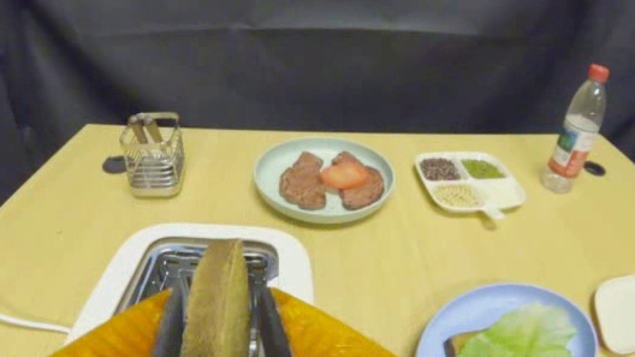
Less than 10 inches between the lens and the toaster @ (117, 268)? yes
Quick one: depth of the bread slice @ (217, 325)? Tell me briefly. 3.8 inches or so.
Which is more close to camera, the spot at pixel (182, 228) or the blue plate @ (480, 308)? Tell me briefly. That's the spot at pixel (182, 228).
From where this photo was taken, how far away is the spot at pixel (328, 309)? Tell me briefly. It's roughly 15.0 inches from the lens.
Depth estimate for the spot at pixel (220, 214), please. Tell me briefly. Roughly 19.8 inches from the viewpoint.
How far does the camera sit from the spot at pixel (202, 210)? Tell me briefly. I'd estimate 19.9 inches.
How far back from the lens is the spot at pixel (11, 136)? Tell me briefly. About 25.0 inches.
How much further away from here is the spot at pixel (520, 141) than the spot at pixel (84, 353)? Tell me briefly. Just about 26.4 inches.
